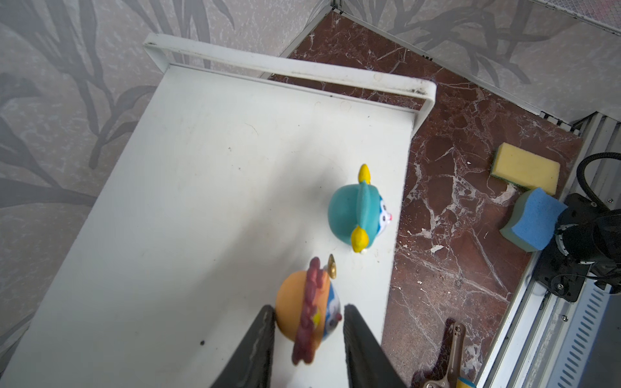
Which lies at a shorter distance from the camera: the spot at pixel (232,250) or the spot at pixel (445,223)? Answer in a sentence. That's the spot at pixel (232,250).
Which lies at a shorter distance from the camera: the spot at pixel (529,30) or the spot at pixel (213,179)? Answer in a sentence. That's the spot at pixel (213,179).
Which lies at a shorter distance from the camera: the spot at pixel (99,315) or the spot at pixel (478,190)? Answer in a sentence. That's the spot at pixel (99,315).
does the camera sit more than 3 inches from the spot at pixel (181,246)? yes
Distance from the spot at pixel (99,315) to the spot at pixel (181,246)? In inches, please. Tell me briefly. Approximately 2.2 inches.
